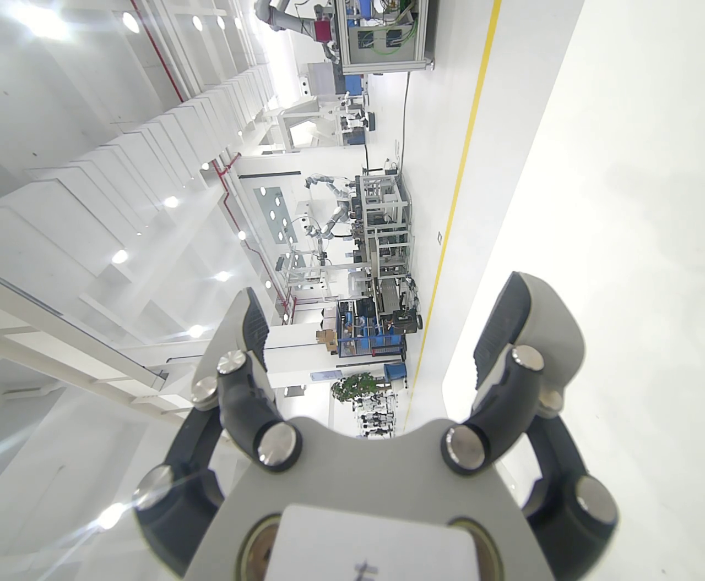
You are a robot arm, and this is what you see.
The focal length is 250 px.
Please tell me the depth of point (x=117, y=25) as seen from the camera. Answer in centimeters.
Close to 341.1 centimeters.
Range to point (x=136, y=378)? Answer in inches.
153.9 inches from the camera.
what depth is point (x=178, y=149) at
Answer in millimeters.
Roughly 3722 millimeters.
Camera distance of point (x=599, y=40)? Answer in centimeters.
The depth is 20.7 centimeters.
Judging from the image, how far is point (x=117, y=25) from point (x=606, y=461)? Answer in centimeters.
My estimate is 619.1 centimeters.
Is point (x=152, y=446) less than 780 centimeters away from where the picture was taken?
Yes.
